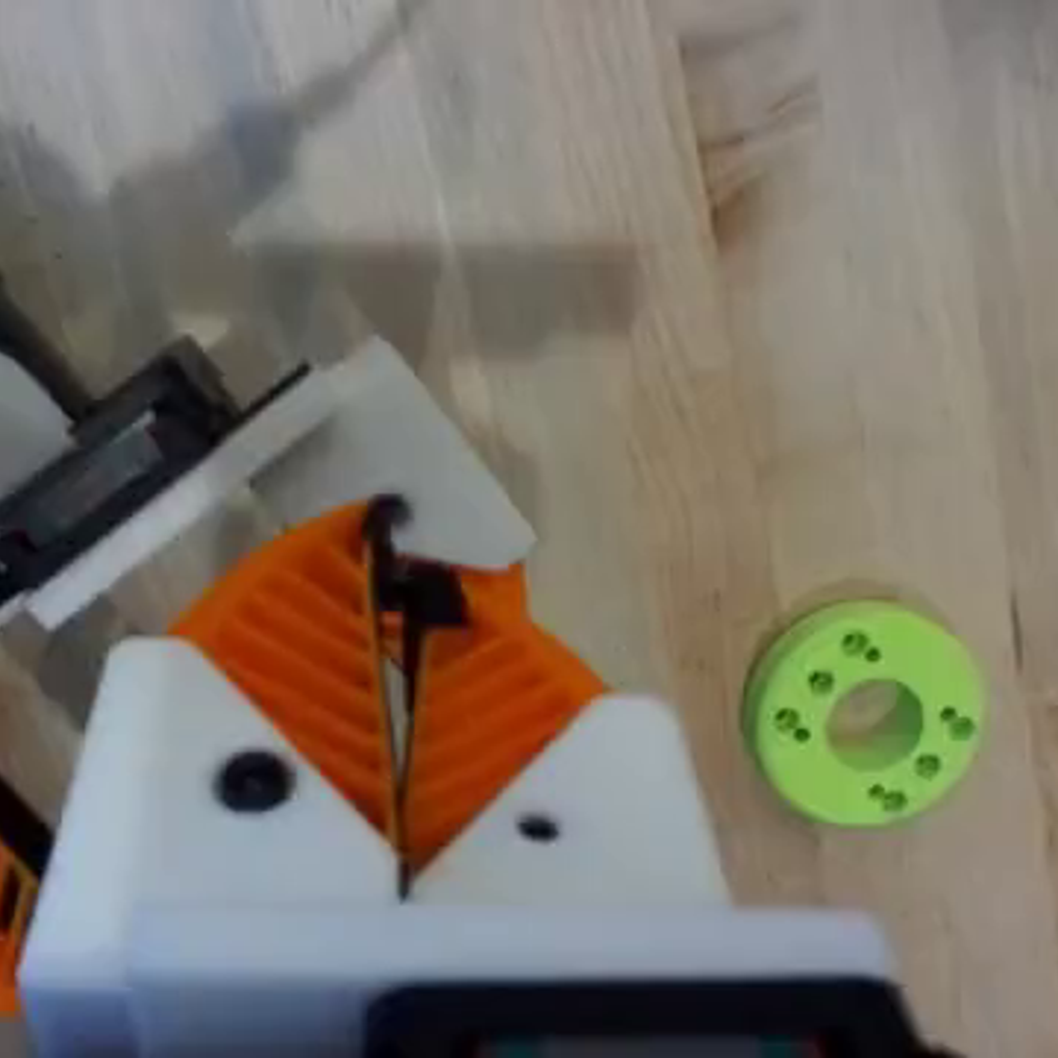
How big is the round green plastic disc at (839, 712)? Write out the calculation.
Actual size ≈ 9.0 cm
Edge pixels: (747, 712), (983, 712)
Size in the image = 983 - 747 = 236 px
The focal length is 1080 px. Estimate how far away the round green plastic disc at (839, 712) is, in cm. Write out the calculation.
Distance from the camera = focal length × actual size / size in the image = 1080 × 9.0 / 236 = 41.2 cm
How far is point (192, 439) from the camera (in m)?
0.199
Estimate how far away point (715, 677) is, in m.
0.420
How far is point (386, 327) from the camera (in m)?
0.386
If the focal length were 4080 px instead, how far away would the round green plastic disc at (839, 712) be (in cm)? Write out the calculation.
Distance from the camera = focal length × actual size / size in the image = 4080 × 9.0 / 236 = 155.6 cm
